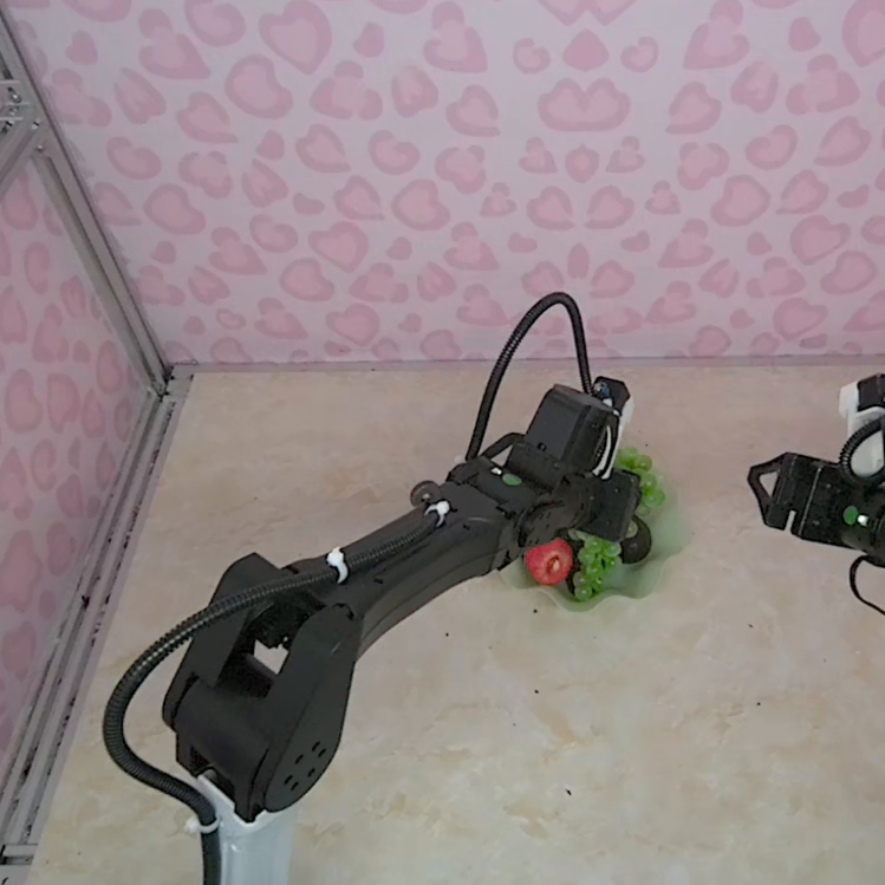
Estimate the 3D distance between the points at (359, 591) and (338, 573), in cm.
1.7
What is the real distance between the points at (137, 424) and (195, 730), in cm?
82.6
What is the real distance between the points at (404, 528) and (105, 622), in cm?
58.6
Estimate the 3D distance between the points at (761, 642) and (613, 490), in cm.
28.0
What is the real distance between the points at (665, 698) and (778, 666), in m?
0.132
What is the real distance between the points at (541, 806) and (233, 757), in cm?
43.5
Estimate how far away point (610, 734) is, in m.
0.901
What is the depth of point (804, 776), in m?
0.873
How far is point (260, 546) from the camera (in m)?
1.054
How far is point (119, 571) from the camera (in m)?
1.055
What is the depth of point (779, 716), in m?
0.915
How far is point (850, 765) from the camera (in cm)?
87.9
